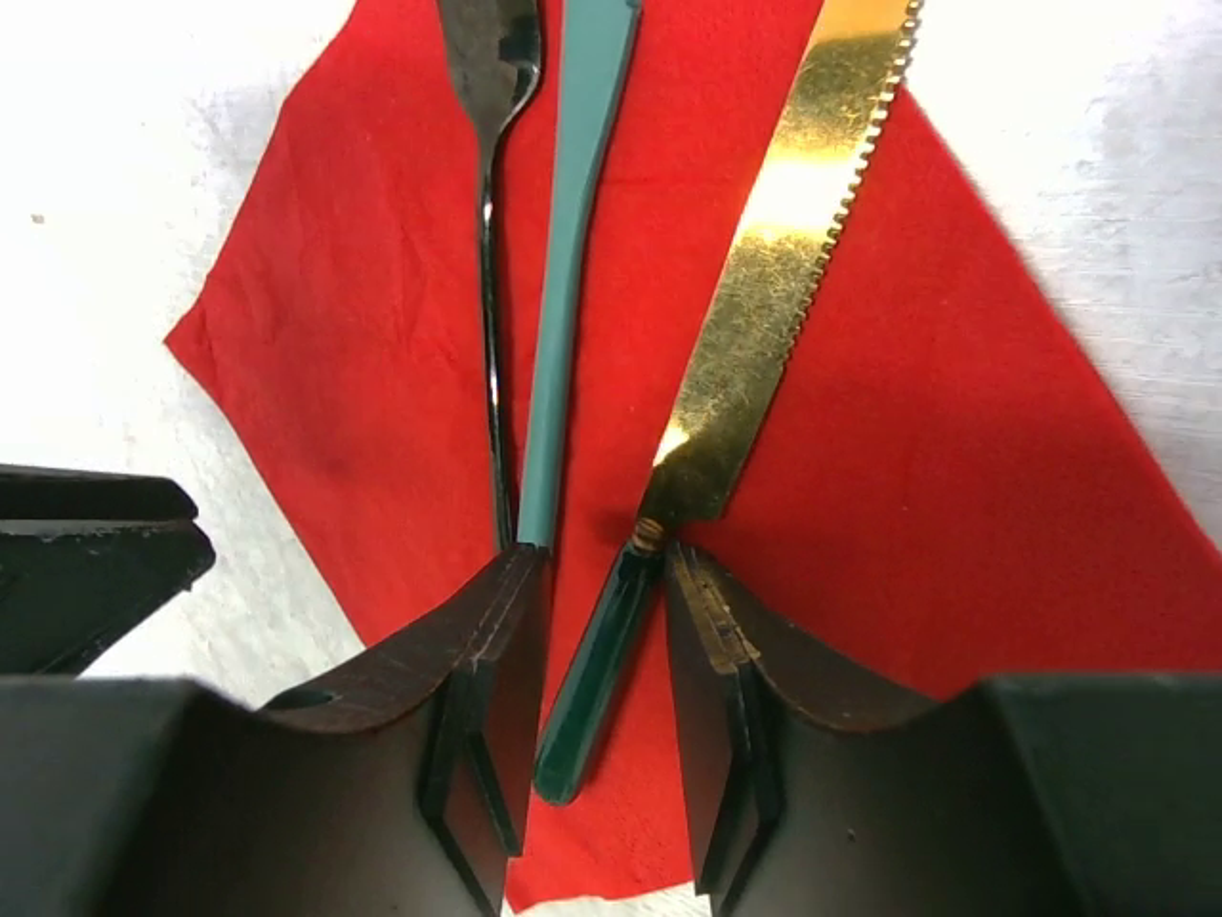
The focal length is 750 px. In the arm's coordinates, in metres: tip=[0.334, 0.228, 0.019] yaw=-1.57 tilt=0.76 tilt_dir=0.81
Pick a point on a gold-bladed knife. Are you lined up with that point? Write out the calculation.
Gold-bladed knife: at (860, 46)
Where the gripper would land if lowered vertically: (622, 530)
Gap right in the picture ≈ 0.039 m
Gap up in the picture ≈ 0.088 m
Picture right, in the arm's axes = (cos(yaw), sin(yaw)) = (cos(-1.57), sin(-1.57)) = (0.001, -1.000)
Picture up, in the arm's axes = (-sin(yaw), cos(yaw)) = (1.000, 0.001)
Move = gap right × picture right + gap up × picture up = 0.039 × (0.001, -1.000) + 0.088 × (1.000, 0.001) = (0.088, -0.039) m
New position = tip + move = (0.334, 0.228) + (0.088, -0.039) = (0.422, 0.189) m
Length of the move = √(0.088² + (-0.039)²) = 0.096 m
Lined up (within 0.02 m)? 0.096 ≥ 0.02, so no
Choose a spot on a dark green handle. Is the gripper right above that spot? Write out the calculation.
Dark green handle: at (579, 717)
Where the gripper would land if lowered vertically: (622, 530)
Gap right in the picture ≈ -0.005 m
Gap up in the picture ≈ -0.045 m
Picture right, in the arm's axes = (cos(yaw), sin(yaw)) = (cos(-1.57), sin(-1.57)) = (0.001, -1.000)
Picture up, in the arm's axes = (-sin(yaw), cos(yaw)) = (1.000, 0.001)
Move = gap right × picture right + gap up × picture up = -0.005 × (0.001, -1.000) + (-0.045) × (1.000, 0.001) = (-0.045, 0.005) m
New position = tip + move = (0.334, 0.228) + (-0.045, 0.005) = (0.289, 0.233) m
Length of the move = √((-0.045)² + 0.005²) = 0.045 m
Lined up (within 0.02 m)? 0.045 ≥ 0.02, so no
